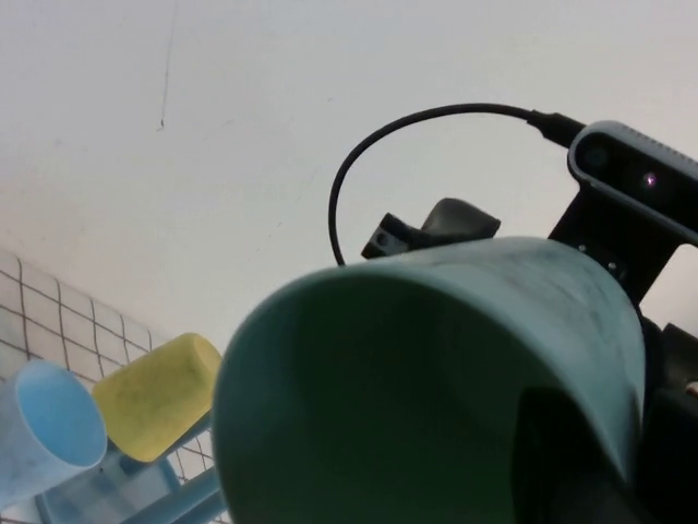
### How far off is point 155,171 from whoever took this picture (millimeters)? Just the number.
632

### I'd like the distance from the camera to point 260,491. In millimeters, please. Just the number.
146

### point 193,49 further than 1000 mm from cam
nope

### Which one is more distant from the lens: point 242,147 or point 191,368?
point 242,147

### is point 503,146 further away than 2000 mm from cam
nope

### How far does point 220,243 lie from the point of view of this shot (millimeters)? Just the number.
715

